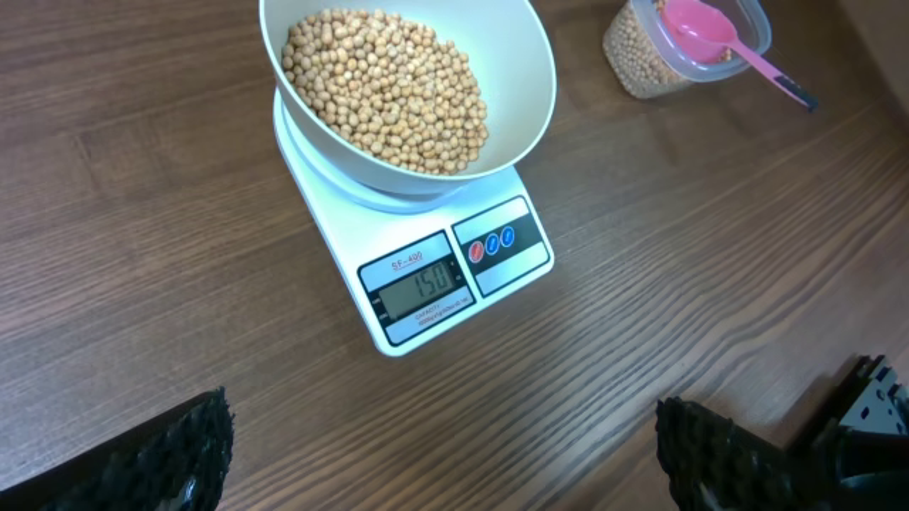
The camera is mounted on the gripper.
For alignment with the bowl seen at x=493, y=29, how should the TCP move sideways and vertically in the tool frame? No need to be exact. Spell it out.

three centimetres to the right, seven centimetres up

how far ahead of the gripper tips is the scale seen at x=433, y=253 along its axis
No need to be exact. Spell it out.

twenty-one centimetres

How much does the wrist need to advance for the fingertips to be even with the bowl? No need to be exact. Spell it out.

twenty-seven centimetres

